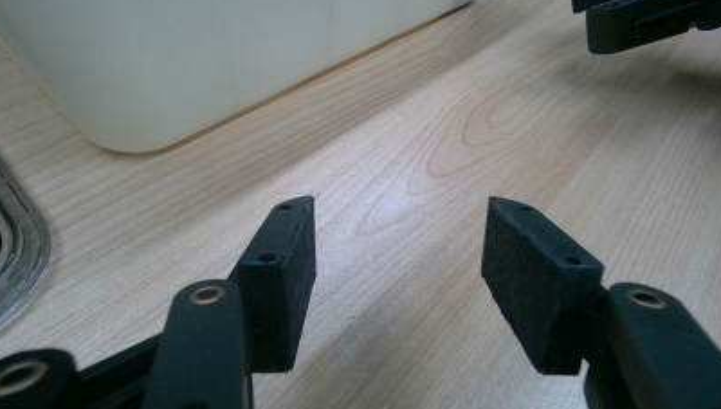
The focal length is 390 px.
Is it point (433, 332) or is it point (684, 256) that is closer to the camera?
point (433, 332)

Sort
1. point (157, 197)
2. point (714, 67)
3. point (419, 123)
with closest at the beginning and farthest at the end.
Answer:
1. point (157, 197)
2. point (419, 123)
3. point (714, 67)

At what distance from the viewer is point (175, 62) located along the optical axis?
14.1cm

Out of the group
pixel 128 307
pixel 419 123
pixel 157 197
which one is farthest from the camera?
pixel 419 123

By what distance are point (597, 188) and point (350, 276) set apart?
0.399 feet

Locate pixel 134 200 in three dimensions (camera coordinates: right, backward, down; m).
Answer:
(-0.086, -0.148, -0.001)

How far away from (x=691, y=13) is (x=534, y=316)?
0.188m

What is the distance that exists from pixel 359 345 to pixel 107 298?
0.266 feet

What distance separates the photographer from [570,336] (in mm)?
71

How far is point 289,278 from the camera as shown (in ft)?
0.244

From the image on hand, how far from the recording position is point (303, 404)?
10.9 cm

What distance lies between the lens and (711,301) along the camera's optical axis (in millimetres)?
143

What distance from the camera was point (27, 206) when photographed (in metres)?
0.139

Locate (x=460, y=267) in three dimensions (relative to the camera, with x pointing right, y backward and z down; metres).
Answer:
(0.036, -0.142, 0.023)

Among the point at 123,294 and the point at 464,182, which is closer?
the point at 123,294

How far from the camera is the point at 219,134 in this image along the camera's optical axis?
175 millimetres

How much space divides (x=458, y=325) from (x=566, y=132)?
0.128 metres

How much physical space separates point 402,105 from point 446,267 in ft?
0.315

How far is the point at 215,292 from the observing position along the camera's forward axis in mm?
69

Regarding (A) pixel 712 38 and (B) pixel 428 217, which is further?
(A) pixel 712 38

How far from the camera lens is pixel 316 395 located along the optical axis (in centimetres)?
11.1

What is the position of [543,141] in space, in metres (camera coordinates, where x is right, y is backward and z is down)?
(0.091, -0.193, -0.031)

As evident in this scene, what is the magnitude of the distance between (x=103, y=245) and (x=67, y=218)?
2.0cm
